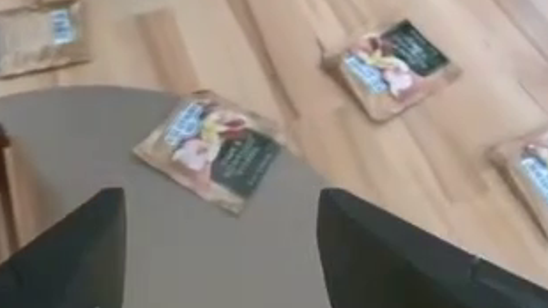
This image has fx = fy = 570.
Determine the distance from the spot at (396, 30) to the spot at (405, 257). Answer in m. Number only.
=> 0.357
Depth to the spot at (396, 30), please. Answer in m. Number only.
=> 0.417
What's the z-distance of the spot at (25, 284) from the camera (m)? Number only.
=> 0.064
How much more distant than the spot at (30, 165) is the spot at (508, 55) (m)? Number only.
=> 0.077
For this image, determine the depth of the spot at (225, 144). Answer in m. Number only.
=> 0.354
